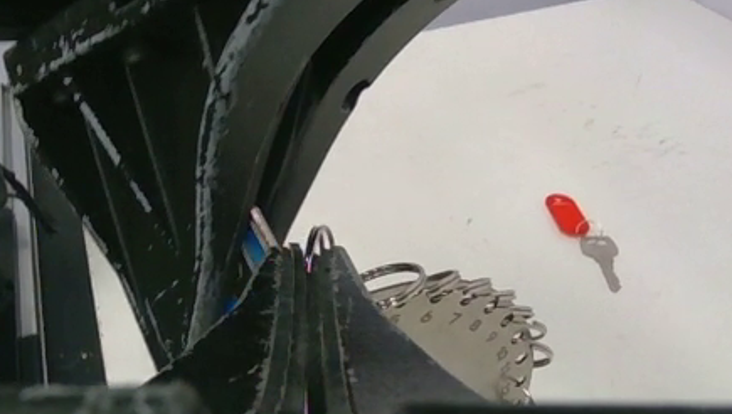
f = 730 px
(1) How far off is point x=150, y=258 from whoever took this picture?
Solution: Approx. 0.173 m.
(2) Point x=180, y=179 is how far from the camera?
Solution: Approx. 0.159 m.
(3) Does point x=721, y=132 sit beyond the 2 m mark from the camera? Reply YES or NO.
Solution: NO.
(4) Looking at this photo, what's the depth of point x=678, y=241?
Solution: Approx. 0.535 m.
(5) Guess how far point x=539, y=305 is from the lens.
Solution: Approx. 0.486 m.
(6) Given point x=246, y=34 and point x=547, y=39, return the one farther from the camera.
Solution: Point x=547, y=39.
